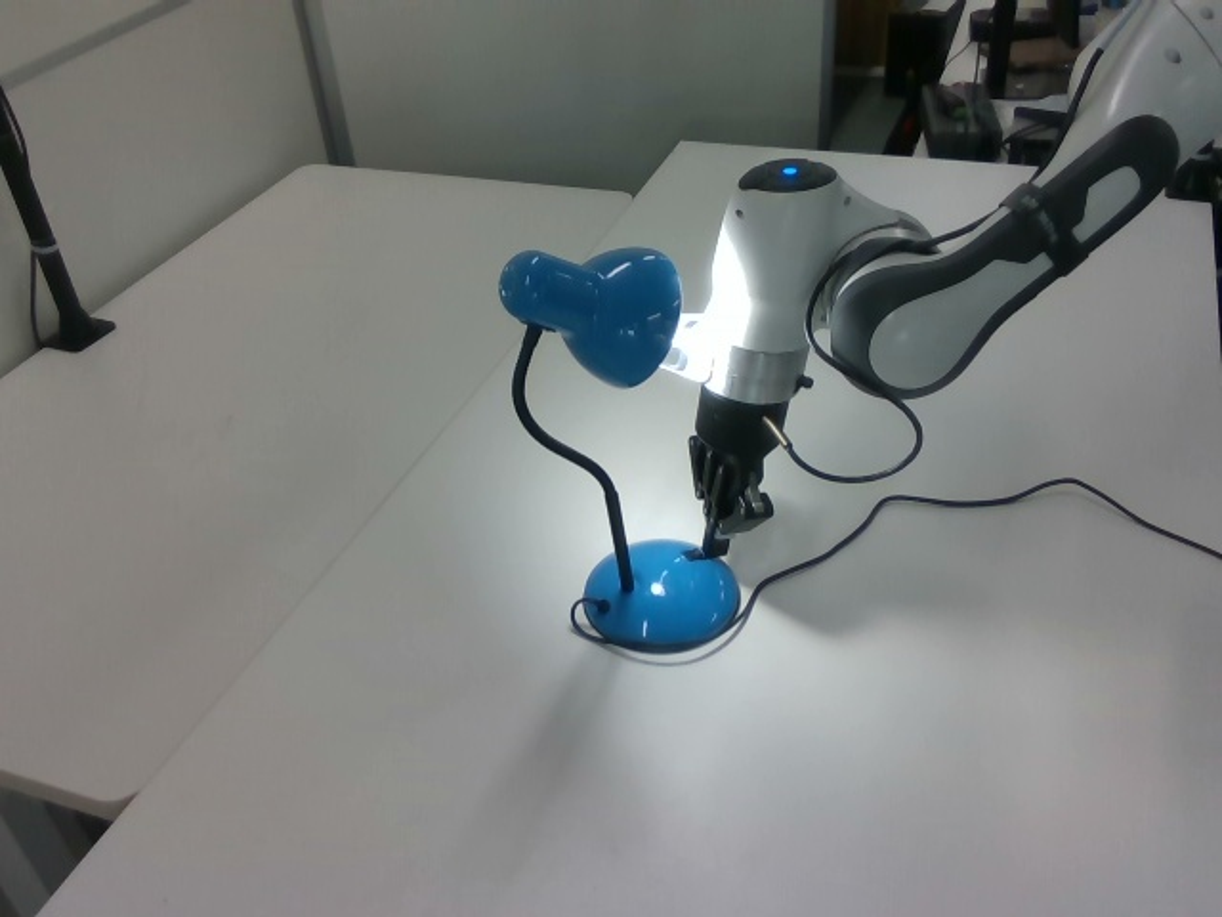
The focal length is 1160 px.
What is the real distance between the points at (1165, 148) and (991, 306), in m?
0.146
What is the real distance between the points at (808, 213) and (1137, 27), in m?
0.245
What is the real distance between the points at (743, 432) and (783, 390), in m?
0.049
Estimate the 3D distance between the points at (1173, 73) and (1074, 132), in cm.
7.0
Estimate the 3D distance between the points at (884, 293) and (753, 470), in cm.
22.1
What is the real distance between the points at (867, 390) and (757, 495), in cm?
16.6
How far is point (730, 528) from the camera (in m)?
0.987
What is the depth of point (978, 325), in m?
0.795
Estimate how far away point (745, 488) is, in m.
0.964
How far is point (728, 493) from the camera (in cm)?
98.7
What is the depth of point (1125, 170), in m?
0.760
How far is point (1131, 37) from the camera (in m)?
0.780
